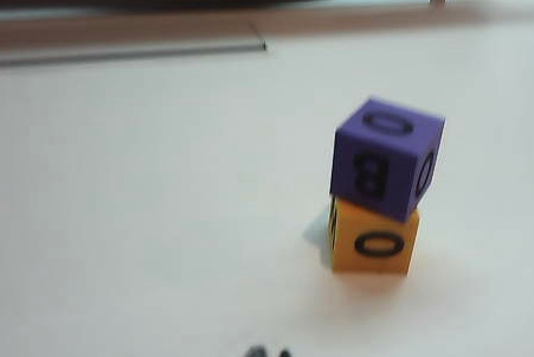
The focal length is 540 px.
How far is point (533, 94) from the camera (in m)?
0.600
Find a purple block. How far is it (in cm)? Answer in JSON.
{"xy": [388, 142], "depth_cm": 30.3}
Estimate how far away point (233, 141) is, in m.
0.473
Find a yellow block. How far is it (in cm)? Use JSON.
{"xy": [370, 242], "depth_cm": 33.6}
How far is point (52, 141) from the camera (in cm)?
45.0
